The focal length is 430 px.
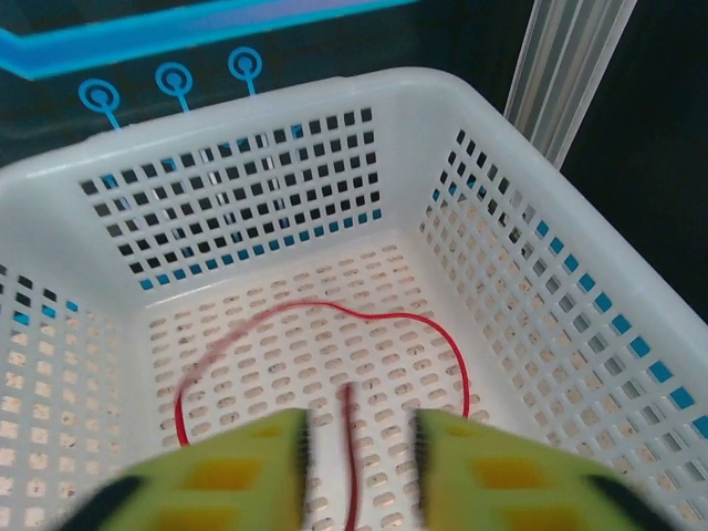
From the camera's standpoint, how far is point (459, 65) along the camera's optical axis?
26.7 cm

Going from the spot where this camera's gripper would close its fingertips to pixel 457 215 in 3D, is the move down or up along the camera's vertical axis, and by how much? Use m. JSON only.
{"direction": "up", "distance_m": 0.067}

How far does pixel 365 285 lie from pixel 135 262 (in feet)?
0.464

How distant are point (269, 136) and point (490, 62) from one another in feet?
0.491

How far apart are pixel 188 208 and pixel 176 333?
0.076 m

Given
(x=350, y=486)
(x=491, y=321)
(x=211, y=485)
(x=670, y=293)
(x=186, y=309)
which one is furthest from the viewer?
(x=186, y=309)

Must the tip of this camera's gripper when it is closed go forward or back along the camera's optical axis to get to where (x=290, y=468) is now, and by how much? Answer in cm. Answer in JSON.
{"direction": "back", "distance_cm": 2.2}

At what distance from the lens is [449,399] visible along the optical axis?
0.234m

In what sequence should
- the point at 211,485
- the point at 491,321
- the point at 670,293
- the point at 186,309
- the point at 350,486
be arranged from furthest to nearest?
the point at 186,309 > the point at 491,321 > the point at 350,486 > the point at 670,293 > the point at 211,485

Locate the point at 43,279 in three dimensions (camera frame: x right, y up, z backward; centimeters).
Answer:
(-15.5, -0.5, -21.2)

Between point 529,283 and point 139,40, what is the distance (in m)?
0.219

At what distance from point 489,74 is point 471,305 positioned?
152 mm

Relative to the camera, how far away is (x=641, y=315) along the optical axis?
6.23 inches

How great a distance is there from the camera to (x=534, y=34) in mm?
258

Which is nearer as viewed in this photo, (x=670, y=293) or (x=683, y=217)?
(x=670, y=293)

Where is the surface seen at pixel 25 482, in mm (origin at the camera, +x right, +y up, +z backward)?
(-123, -79, -160)

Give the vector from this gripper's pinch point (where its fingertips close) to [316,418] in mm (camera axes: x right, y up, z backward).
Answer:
(-22, -45, -138)

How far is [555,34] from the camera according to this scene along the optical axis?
0.826ft

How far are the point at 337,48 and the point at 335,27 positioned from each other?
0.011m

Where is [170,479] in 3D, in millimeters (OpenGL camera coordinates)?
(-28, -31, -64)

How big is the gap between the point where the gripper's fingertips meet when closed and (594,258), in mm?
130

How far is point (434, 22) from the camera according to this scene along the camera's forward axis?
0.240 meters

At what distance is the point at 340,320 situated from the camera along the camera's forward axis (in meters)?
0.264

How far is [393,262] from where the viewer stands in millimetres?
285

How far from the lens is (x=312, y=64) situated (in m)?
0.236

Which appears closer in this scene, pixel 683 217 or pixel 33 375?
pixel 33 375
